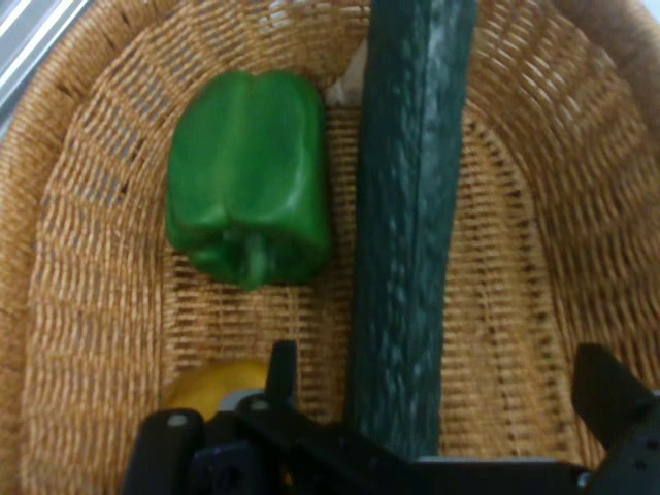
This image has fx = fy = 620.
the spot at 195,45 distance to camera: 0.294 metres
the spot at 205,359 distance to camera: 0.275 metres
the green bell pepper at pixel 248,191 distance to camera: 0.230 metres
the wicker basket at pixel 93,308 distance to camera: 0.268 metres
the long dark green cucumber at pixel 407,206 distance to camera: 0.214 metres
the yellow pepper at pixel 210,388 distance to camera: 0.229 metres
